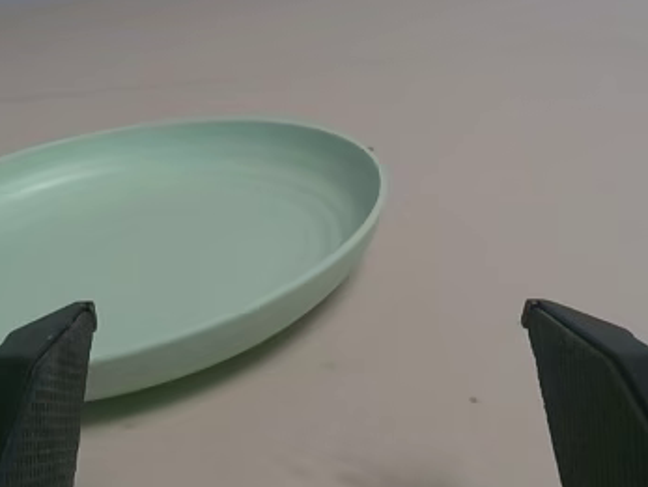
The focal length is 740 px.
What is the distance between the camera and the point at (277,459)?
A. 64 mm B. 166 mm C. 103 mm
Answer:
B.
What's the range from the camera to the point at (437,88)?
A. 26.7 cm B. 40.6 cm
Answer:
B.
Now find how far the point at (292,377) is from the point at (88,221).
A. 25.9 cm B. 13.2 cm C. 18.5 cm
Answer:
B.
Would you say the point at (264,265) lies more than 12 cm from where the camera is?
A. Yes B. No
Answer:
A.
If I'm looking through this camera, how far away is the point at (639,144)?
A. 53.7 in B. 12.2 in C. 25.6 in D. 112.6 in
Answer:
B.
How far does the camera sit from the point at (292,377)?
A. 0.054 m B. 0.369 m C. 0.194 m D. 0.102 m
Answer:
C.
